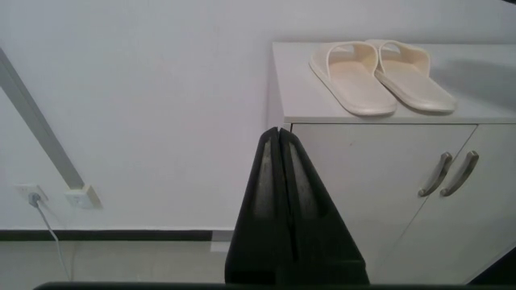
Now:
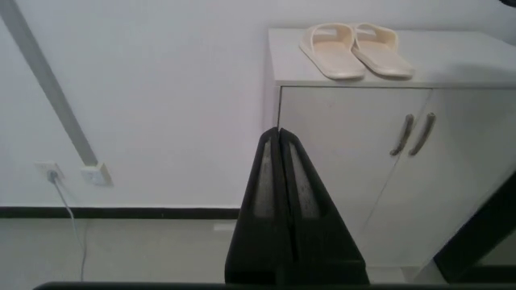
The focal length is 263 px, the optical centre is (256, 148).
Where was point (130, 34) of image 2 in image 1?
[113, 48]
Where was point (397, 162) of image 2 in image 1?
[425, 202]
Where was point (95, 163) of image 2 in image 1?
[81, 186]
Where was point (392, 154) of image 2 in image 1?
[421, 194]
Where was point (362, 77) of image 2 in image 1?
[392, 113]
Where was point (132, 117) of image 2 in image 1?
[120, 138]
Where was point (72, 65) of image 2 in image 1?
[49, 82]
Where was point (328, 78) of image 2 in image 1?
[350, 113]
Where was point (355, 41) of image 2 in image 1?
[380, 63]
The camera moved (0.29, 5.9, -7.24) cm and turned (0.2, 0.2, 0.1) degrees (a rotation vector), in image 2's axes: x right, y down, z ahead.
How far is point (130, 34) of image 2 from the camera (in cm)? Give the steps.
Same point in image 1: (113, 48)
Lens distortion: small
Corrected for the turn = (113, 48) rotated by (-0.2, -0.2, -0.1) degrees = (112, 49)
Parallax in x = 112 − 130 = -18 px
Pixels from centre = 112 − 256 = -144 px
Depth = (focal length × move right − pixels from centre × move ahead) / parallax = (263 × 0.29 − (-144) × (-7.24)) / (-18) = (76.27 − 1042.56) / (-18) = -966.29 / (-18) = 53.7 cm
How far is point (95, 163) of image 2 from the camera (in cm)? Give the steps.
Same point in image 1: (81, 186)
Lens distortion: small
Corrected for the turn = (81, 186) rotated by (-0.2, -0.2, -0.1) degrees = (80, 187)
Parallax in y = 187 − 163 = 24 px
Pixels from centre = 187 − 148 = 39 px
Depth = (focal length × move down − pixels from centre × move ahead) / parallax = (263 × 5.9 − 39 × (-7.24)) / 24 = (1551.7 − (-282.36)) / 24 = 1834.06 / 24 = 76.4 cm
